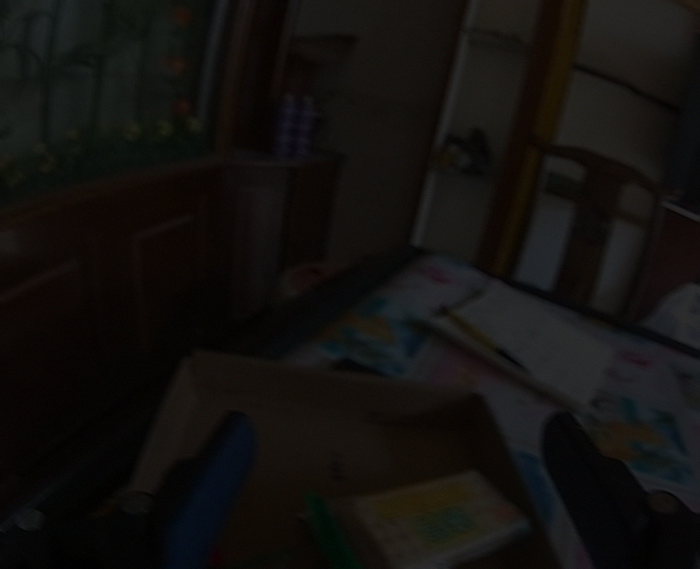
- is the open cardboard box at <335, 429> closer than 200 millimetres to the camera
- No
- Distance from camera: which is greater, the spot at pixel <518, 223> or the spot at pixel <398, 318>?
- Of the spot at pixel <518, 223> and the spot at pixel <398, 318>, the one farther from the camera is the spot at pixel <518, 223>.
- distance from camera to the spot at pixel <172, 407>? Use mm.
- The spot at pixel <172, 407> appears at a camera distance of 224 millimetres.
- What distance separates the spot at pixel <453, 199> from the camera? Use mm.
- The z-distance from the camera to the spot at pixel <453, 199> is 1512 millimetres.
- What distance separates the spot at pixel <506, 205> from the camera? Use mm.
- The distance from the camera to the spot at pixel <506, 205> comes out to 1397 millimetres.
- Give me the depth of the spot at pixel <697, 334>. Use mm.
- The spot at pixel <697, 334> has a depth from the camera of 1063 millimetres.
